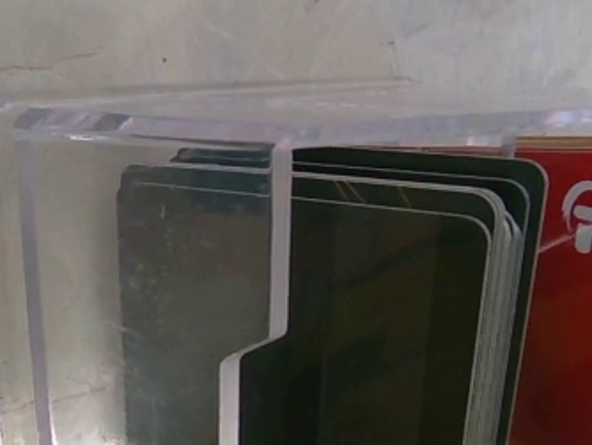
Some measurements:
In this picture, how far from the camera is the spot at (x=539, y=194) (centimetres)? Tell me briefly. Relative to the camera, the spot at (x=539, y=194) sits at a depth of 9.0cm.
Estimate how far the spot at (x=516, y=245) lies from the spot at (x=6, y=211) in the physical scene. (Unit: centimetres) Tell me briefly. The distance from the spot at (x=6, y=211) to the spot at (x=516, y=245) is 7.0cm.
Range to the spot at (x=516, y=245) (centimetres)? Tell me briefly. Looking through the camera, the spot at (x=516, y=245) is about 8.9cm away.
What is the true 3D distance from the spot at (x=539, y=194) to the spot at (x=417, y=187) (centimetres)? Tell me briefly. The estimated distance from the spot at (x=417, y=187) to the spot at (x=539, y=194) is 1.4cm.
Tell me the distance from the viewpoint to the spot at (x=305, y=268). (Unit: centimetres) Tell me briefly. The spot at (x=305, y=268) sits 10.3cm from the camera.
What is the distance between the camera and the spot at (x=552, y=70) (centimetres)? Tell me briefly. From the lens, the spot at (x=552, y=70) is about 19.8cm away.
